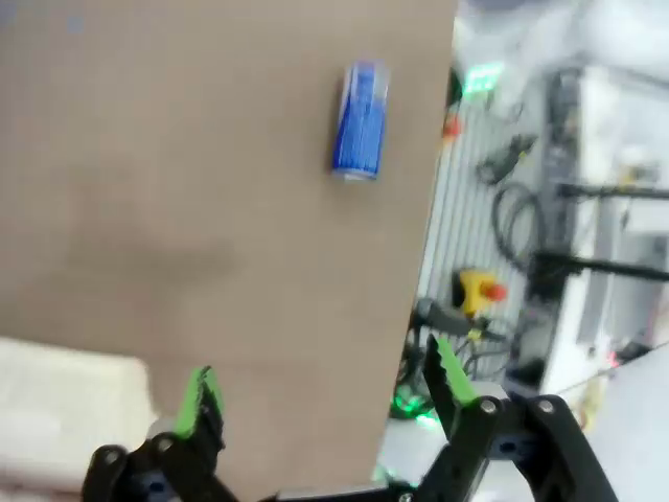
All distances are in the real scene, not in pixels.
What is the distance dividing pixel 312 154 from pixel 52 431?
41.5 cm

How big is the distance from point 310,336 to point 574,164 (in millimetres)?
862

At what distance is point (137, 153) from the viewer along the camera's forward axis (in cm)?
31.9

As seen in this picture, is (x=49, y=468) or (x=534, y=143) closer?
(x=49, y=468)

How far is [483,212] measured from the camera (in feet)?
2.531

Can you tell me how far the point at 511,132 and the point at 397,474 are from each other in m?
0.780

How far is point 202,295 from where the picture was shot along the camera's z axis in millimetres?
364

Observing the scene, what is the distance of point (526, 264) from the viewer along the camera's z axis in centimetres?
86.4

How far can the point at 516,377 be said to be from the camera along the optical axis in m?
0.907

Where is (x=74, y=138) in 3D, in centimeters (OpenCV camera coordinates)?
(-24.4, -11.2, 28.5)

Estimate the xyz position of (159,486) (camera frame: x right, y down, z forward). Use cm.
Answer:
(-5.4, 7.0, 9.2)

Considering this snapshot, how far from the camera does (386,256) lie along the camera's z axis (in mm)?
476

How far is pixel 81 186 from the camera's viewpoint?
0.964 ft

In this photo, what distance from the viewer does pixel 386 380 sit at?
49.8 cm

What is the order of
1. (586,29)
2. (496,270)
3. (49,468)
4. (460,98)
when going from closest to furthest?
(49,468) < (586,29) < (460,98) < (496,270)

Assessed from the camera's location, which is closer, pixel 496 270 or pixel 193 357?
pixel 193 357

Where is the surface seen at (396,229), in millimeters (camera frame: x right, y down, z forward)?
(79, -36, 481)

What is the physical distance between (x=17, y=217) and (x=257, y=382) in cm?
30.7

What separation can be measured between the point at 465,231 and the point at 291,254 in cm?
46.4

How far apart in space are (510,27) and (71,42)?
67.4 centimetres

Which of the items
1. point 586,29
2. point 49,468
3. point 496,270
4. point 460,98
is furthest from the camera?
point 496,270

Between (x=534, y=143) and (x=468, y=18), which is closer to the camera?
(x=468, y=18)

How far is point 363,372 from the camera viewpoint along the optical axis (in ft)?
1.561
